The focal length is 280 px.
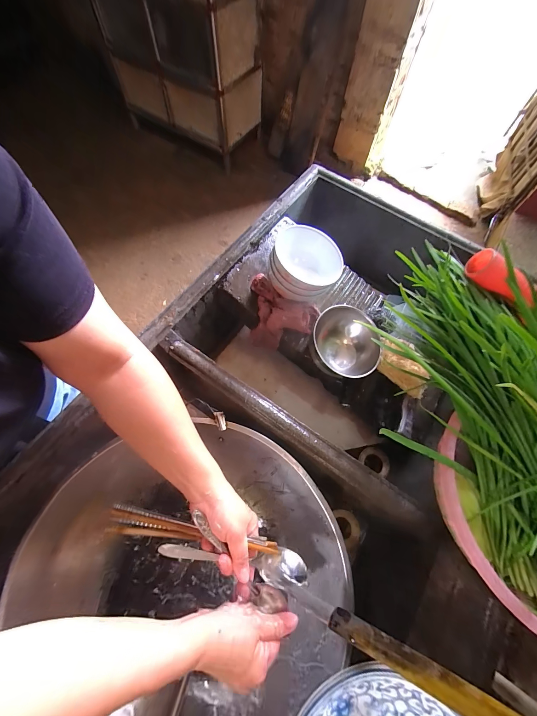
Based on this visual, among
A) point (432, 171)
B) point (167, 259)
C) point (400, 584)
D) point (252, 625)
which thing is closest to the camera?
point (252, 625)

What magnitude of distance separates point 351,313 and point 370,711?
1.467 feet

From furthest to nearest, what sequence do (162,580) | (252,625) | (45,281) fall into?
(162,580), (252,625), (45,281)

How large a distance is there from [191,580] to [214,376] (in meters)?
0.305

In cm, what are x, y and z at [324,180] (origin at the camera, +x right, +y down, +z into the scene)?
(11.8, -37.2, 58.3)

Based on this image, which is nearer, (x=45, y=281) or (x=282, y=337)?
(x=45, y=281)

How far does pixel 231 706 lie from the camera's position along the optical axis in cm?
35.4

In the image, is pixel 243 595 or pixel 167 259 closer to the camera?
pixel 243 595

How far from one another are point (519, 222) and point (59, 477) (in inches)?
90.50

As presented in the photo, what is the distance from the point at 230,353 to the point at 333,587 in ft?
1.369

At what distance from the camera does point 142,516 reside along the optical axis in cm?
37.3

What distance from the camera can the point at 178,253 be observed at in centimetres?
138.6

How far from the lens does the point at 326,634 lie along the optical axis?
0.360 metres

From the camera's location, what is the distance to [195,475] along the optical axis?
0.334 m

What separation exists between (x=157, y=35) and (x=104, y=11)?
0.362m

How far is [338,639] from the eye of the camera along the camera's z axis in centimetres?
35.3

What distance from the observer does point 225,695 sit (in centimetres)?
35.9

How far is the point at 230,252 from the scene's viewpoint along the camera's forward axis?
489 mm

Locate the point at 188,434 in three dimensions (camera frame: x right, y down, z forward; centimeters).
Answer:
(-9.5, 9.1, 33.1)

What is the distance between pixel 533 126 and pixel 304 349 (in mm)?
2620

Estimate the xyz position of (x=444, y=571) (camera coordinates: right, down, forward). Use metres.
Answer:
(0.207, 0.252, 0.328)

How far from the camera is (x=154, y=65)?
1.587 meters

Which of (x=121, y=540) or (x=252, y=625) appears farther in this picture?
(x=121, y=540)
